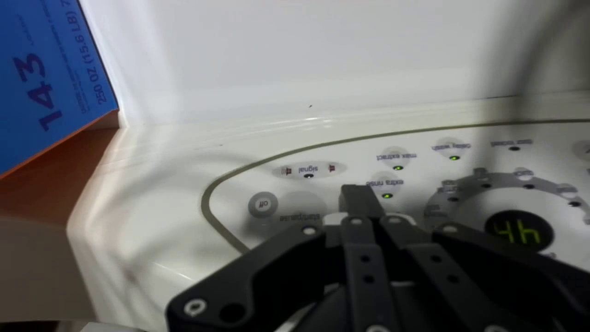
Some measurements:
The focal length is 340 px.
the button seen at column 304, row 202 camera depth (mm)	205
the surface at column 395, row 85 depth (mm)	243
the surface at column 129, row 20 depth value (mm)	231
nearer to lens (the surface at column 494, row 241 / the surface at column 33, row 298)	surface at column 494, row 241
the surface at column 272, row 64 depth (from camera) (mm)	240
distance camera to the surface at column 118, row 156 (mm)	245
point-to-point distance the button seen at column 304, row 202–the surface at column 33, row 298 (mm)	226
